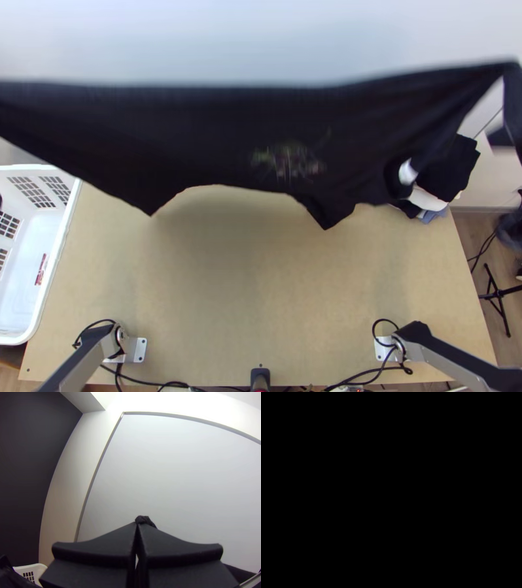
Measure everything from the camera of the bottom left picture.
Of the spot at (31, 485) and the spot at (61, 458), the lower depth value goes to the spot at (31, 485).
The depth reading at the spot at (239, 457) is 505 millimeters.
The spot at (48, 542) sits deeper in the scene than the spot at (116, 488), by 203 millimeters.
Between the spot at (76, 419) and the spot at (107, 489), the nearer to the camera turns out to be the spot at (107, 489).
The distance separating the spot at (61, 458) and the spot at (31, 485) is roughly 427 millimeters.
